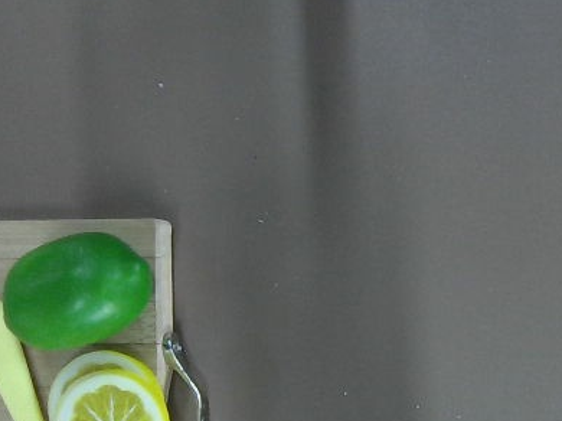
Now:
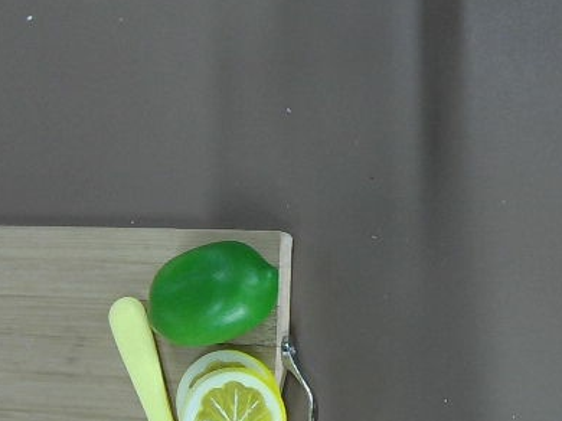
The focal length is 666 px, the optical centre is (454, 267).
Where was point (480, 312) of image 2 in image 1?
[378, 297]
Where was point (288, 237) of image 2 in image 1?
[166, 224]
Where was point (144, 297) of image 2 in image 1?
[1, 297]
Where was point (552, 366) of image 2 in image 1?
[456, 352]
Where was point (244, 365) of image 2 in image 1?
[120, 366]
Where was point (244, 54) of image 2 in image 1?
[108, 24]
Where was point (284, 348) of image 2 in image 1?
[166, 345]
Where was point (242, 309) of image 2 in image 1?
[107, 307]
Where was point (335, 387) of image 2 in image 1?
[226, 384]
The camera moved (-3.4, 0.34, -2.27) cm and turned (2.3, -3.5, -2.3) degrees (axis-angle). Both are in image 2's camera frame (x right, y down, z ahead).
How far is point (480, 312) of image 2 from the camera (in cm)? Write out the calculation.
Same point in image 1: (378, 297)
Lens distortion: small
Corrected for the turn = (378, 297) rotated by (-2.3, 3.5, 2.3) degrees = (417, 321)
Shift in x = 417 - 480 = -63 px
Pixels from centre = 417 - 454 = -37 px
Depth = (focal length × move right - pixels from centre × move ahead) / shift = (666 × (-3.4) - (-37) × (-2.27)) / (-63) = (-2264.4 - 83.99) / (-63) = -2348.39 / (-63) = 37.3 cm
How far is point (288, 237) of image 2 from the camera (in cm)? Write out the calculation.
Same point in image 1: (166, 224)
Lens distortion: small
Corrected for the turn = (166, 224) rotated by (-2.3, 3.5, 2.3) degrees = (215, 241)
Shift in x = 215 - 288 = -73 px
Pixels from centre = 215 - 454 = -239 px
Depth = (focal length × move right - pixels from centre × move ahead) / shift = (666 × (-3.4) - (-239) × (-2.27)) / (-73) = (-2264.4 - 542.53) / (-73) = -2806.93 / (-73) = 38.5 cm
